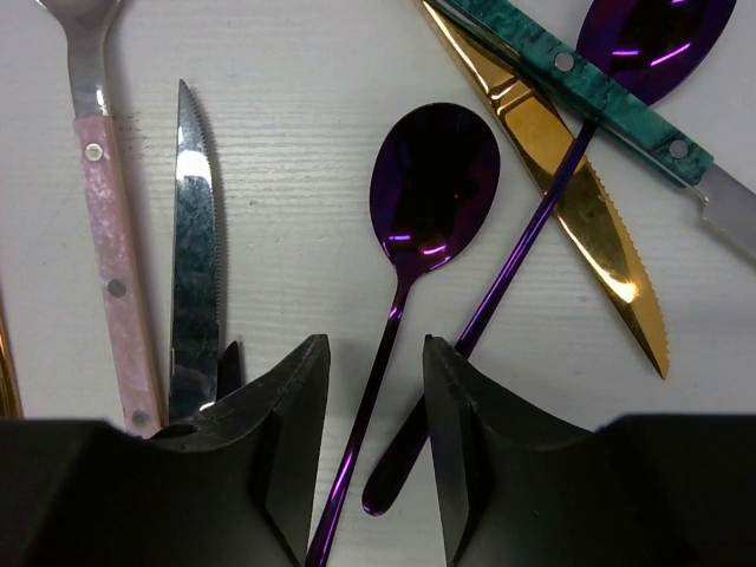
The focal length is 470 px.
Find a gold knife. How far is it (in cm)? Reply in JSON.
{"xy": [591, 226], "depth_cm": 15.5}
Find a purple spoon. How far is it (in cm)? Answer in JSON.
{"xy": [434, 177], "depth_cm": 14.6}
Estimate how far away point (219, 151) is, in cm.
16.1
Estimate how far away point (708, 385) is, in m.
0.16
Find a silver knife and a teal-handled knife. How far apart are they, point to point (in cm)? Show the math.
Silver knife: pixel (195, 236), depth: about 16.0 cm
Teal-handled knife: pixel (597, 89), depth: about 14.5 cm
Gap across the image: about 13.9 cm
Depth gap = 16.0 - 14.5 = 1.5 cm
Total distance = sqrt(gap across the image^2 + depth gap^2) = sqrt(13.9^2 + 1.5^2) = 14.0 cm
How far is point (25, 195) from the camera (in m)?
0.16
